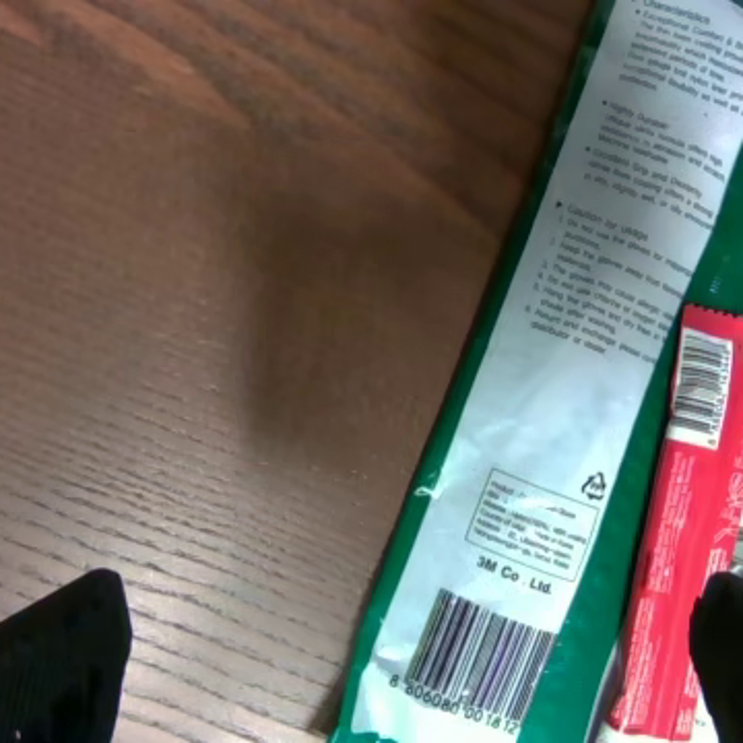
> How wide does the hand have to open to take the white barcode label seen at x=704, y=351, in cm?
Roughly 1.5 centimetres.
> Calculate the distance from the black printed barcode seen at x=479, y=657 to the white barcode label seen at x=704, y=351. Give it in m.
Around 0.109 metres.
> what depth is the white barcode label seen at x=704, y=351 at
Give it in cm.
Depth: 19.5 centimetres.
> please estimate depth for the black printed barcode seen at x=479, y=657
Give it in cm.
Roughly 19.1 centimetres.
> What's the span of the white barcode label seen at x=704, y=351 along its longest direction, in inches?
Approximately 1.3 inches.
